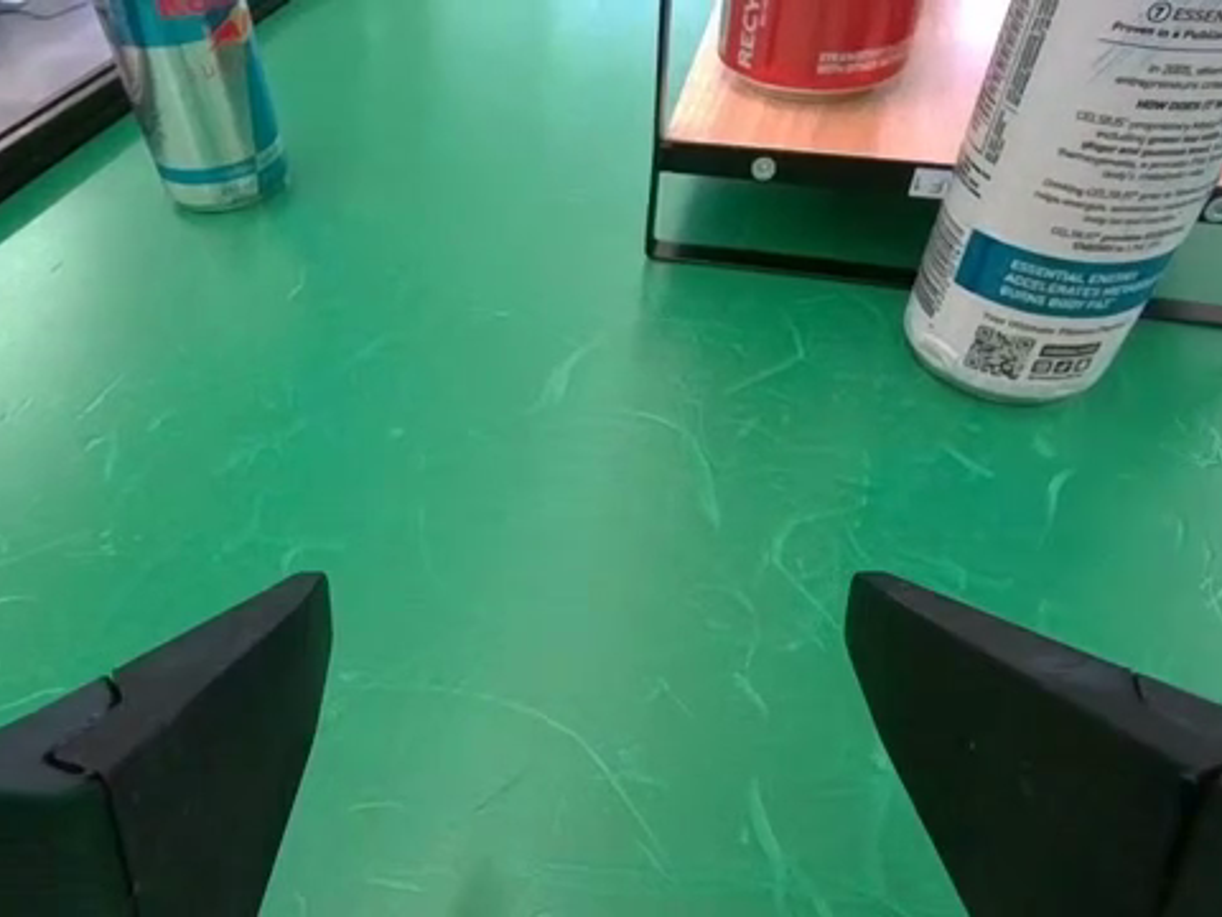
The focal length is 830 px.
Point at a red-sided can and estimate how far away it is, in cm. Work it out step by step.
Pixel: (803, 47)
Endpoints: (721, 47), (907, 47)
Apparent size = 907 - 721 = 186 px
True size: about 6.3 cm
Depth = focal length * true size / apparent size = 830 * 6.3 / 186 = 28.1 cm
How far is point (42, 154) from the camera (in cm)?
36.6
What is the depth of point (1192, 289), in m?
0.29
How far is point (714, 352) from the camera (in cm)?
27.6
